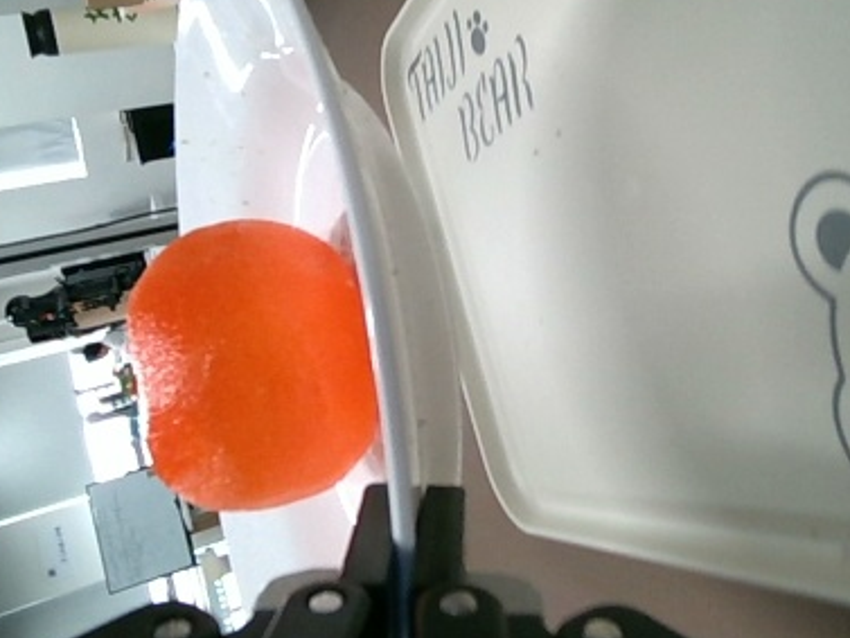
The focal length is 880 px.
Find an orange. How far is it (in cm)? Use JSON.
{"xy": [242, 319], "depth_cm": 20.9}
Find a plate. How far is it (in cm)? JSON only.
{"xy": [790, 55], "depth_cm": 22.7}
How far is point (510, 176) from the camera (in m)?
0.379
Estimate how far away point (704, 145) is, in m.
0.263
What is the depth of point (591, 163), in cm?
31.9
